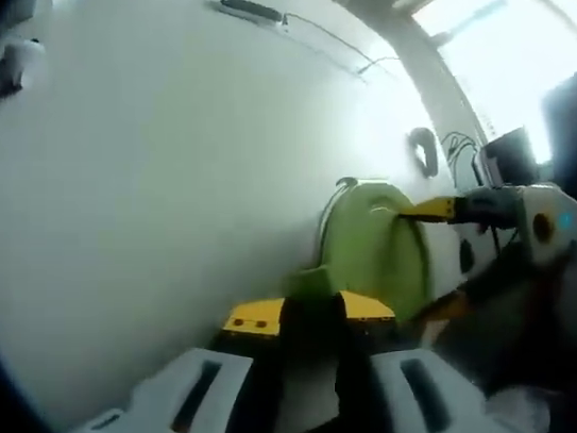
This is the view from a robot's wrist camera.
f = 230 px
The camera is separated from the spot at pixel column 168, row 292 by fourteen centimetres.
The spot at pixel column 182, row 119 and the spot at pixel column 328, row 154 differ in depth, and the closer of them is the spot at pixel column 182, row 119.
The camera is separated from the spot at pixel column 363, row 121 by thirty-five centimetres.
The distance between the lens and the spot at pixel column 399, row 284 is eighteen centimetres.
